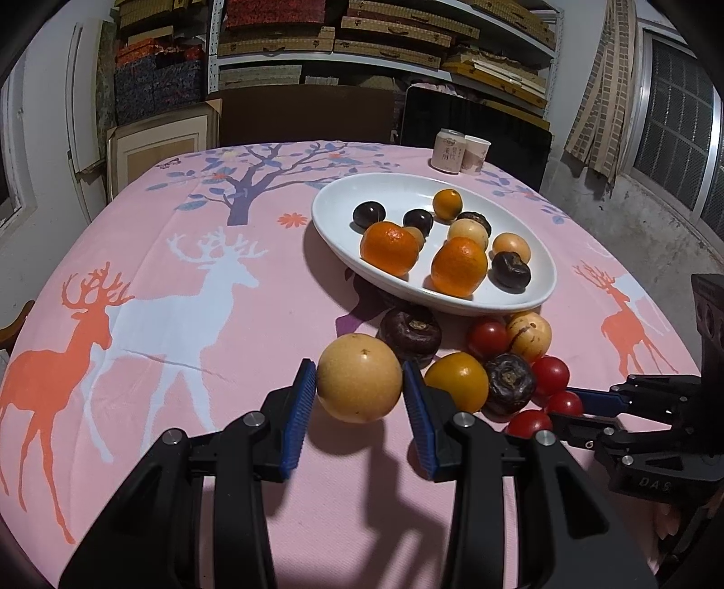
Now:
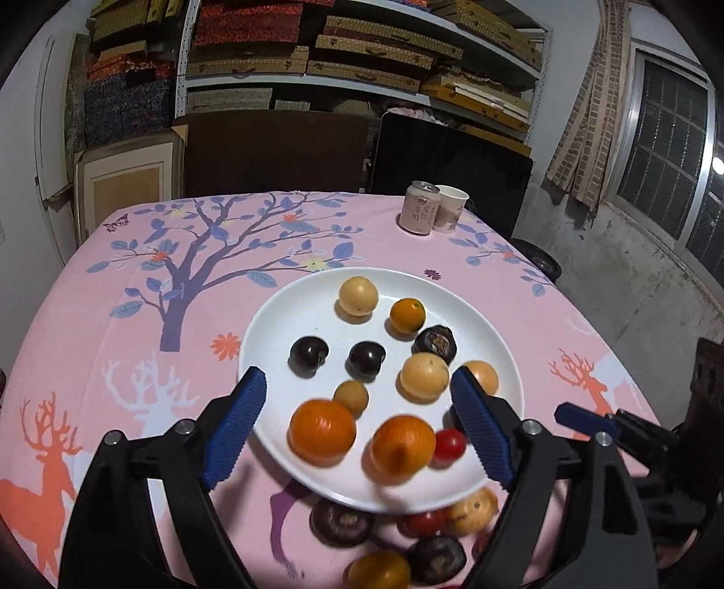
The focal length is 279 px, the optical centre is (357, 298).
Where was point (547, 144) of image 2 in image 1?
[565, 121]
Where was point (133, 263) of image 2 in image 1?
[194, 181]
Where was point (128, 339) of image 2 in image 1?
[194, 221]
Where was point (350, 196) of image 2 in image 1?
[385, 146]
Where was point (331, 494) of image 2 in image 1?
[402, 285]
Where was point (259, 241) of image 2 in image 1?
[311, 167]
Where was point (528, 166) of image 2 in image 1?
[548, 140]
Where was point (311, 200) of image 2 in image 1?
[351, 146]
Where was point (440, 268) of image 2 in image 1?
hidden
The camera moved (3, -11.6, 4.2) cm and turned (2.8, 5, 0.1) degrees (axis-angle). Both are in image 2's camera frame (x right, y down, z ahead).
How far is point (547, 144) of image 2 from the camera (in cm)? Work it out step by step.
In image 1: (565, 121)
Lens distortion: too large to triangulate
Depth by eye: about 121.8 cm
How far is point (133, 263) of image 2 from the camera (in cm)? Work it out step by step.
In image 1: (194, 181)
Lens distortion: too large to triangulate
Depth by eye: about 30.0 cm
